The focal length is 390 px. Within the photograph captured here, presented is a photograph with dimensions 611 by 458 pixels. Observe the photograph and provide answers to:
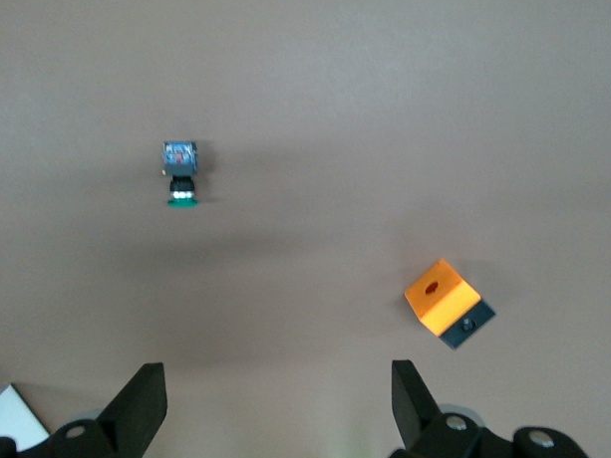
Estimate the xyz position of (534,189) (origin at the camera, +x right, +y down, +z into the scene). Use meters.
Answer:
(0.295, -0.051, 0.494)

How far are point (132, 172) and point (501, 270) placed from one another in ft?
1.657

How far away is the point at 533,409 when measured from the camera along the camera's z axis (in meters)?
0.597

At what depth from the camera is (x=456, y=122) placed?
468 millimetres

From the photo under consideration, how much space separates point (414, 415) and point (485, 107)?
44.1 centimetres

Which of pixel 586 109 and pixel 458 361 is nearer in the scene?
pixel 586 109

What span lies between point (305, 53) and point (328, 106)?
0.065 meters

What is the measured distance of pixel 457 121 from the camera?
46.8cm

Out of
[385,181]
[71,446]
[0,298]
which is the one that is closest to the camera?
[71,446]

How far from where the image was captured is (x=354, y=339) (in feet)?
1.820

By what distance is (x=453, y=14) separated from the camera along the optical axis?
1.419ft

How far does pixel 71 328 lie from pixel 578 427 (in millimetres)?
787

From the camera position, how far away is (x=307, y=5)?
0.428 meters

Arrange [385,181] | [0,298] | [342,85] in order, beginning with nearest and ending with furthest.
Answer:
[342,85]
[385,181]
[0,298]

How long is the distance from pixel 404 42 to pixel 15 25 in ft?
1.446

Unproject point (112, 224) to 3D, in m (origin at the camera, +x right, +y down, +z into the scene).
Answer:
(-0.252, -0.006, 0.500)

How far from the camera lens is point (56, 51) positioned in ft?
1.437

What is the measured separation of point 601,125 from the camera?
47.1cm

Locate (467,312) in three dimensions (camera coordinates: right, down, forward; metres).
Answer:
(0.194, 0.100, 0.460)

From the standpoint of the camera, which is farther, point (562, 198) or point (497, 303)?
point (497, 303)

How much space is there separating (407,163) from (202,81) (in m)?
0.266

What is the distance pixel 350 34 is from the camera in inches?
17.21

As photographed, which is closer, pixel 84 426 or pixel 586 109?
pixel 84 426
